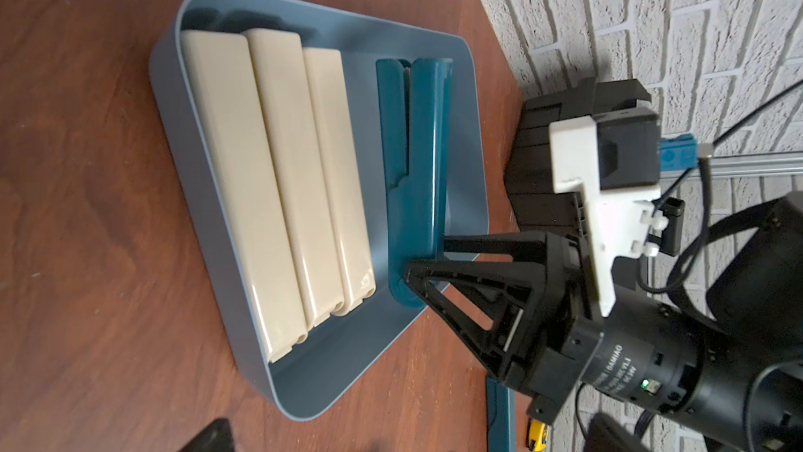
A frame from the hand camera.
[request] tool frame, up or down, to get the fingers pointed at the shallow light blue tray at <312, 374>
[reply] Move down.
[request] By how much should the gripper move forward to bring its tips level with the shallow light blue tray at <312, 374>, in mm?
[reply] The shallow light blue tray at <312, 374>: 87 mm.
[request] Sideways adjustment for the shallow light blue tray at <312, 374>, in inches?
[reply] About 2.3 in left, I think.
